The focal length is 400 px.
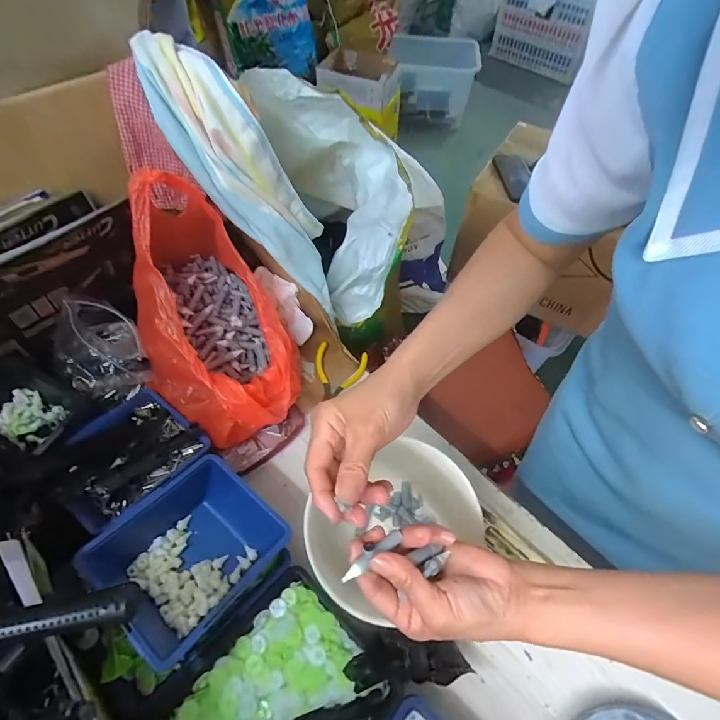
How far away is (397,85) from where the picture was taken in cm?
167.7

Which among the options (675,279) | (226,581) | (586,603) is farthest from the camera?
(226,581)

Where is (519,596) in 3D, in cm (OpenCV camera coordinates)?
(10.5, 15.6, 26.7)

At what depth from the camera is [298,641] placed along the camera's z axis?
1.196 ft

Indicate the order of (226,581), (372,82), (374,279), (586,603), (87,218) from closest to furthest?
(586,603), (226,581), (87,218), (374,279), (372,82)

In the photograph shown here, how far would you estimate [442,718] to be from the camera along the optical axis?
346 millimetres

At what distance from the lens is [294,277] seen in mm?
540

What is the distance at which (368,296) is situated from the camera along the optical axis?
639 millimetres

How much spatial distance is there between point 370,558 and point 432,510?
197mm

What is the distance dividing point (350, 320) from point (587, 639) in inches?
19.35

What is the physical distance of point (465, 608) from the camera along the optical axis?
0.256 meters

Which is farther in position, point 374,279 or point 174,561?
point 374,279

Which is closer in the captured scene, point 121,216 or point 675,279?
point 675,279

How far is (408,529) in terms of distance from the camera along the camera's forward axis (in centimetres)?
28.8

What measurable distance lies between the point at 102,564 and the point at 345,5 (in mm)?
2136

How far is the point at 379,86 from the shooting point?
1.628 meters

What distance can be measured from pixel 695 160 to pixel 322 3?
6.240 ft

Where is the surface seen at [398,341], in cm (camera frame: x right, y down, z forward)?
(8.1, -3.9, 85.8)

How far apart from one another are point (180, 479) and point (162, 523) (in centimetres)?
4.7

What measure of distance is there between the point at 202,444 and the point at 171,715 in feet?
0.793

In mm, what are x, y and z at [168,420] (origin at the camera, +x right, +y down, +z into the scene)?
(-232, 74, 491)

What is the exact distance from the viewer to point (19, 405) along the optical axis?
0.479 metres
